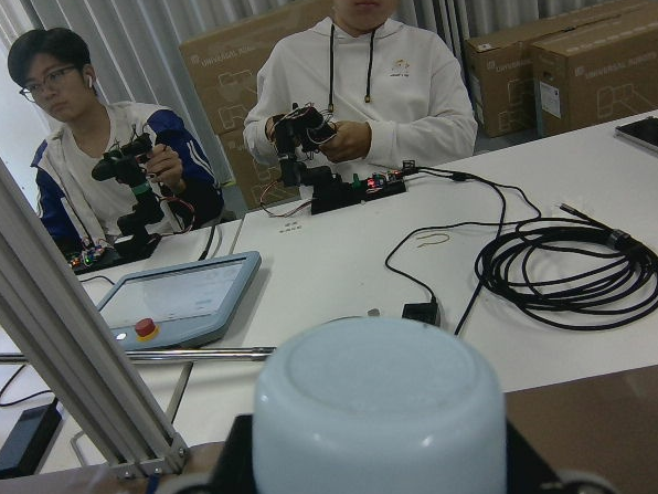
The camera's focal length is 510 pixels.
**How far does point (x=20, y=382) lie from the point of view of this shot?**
The camera depth at point (x=20, y=382) is 0.82 metres.

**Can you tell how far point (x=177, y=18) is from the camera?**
The range from the camera to point (x=177, y=18) is 2.95 metres.

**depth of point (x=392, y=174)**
Point (x=392, y=174) has a depth from the camera of 1.07 metres.

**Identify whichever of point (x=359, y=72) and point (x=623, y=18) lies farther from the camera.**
As for point (x=359, y=72) and point (x=623, y=18), the farther away is point (x=623, y=18).

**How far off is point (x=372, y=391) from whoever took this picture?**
Relative to the camera, point (x=372, y=391) sits at a depth of 0.11 metres.

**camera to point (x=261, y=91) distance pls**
Point (x=261, y=91) is at a depth of 1.44 metres.

